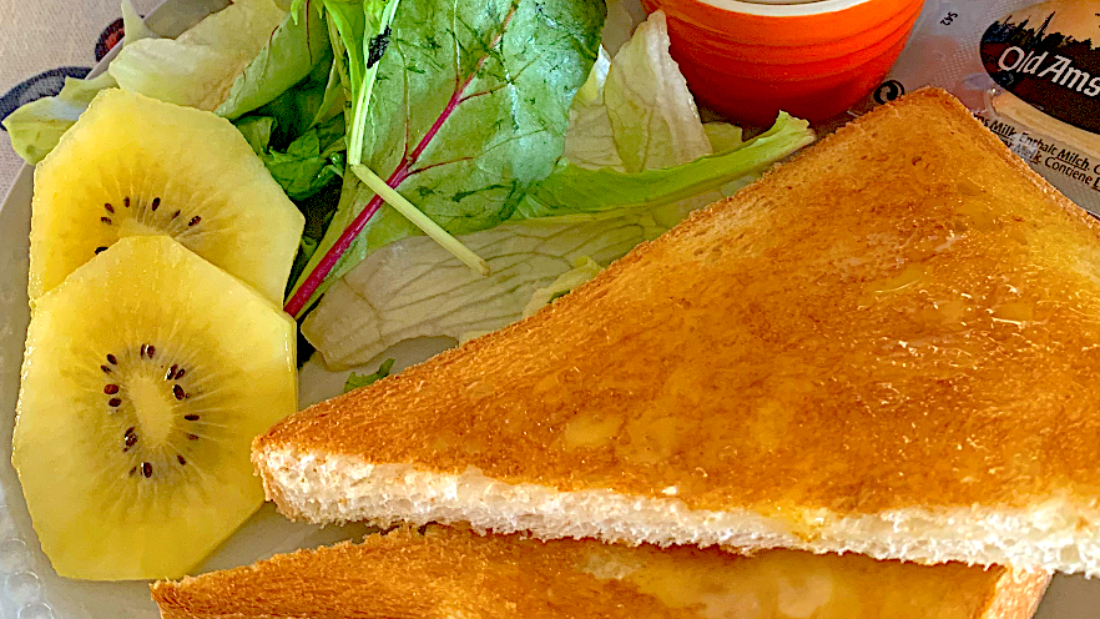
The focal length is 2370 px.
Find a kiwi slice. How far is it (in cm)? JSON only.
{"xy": [147, 408], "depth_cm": 36.6}
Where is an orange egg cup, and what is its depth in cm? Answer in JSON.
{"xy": [795, 31], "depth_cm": 38.7}
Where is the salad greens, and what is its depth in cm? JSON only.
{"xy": [427, 54], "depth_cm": 40.0}
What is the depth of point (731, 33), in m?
0.39
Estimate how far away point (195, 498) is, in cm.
36.1
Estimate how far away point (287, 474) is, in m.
0.35
